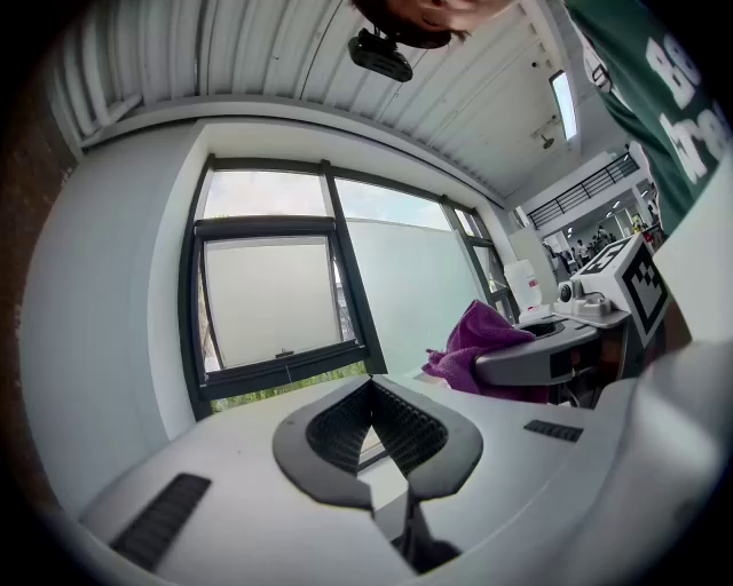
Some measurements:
How far is the cloth at (x=481, y=345) from the point at (x=302, y=340) in m? Just the number.
1.069
Between the cloth at (x=481, y=345) and the point at (x=499, y=268), what's closest to the camera?
cloth at (x=481, y=345)
What's the distance to the point at (x=411, y=361) from the camera position in m? Just the number.
1.180
how far is the point at (x=393, y=236) from the point at (x=314, y=354) in real life
Report lengths in m. Just the number.
1.108
distance from camera to the point at (x=314, y=354) in m? Just the number.
0.798
how far the point at (x=282, y=140) from the point at (x=499, y=268)
Report lengths in m. Just the number.
3.151
How far is it from the point at (x=269, y=364) over to the point at (x=411, y=361) in m? Just the number.
0.923
